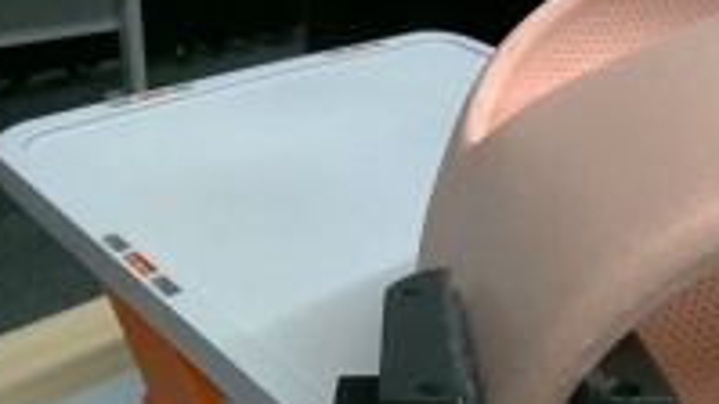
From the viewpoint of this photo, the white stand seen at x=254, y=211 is 25.4 centimetres away.
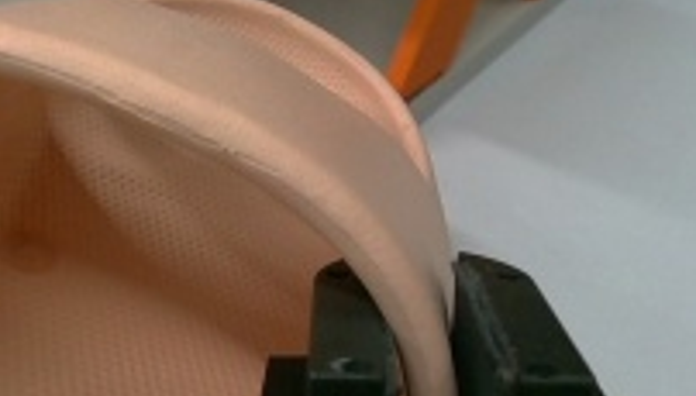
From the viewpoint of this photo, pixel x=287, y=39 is 17.7 centimetres away.
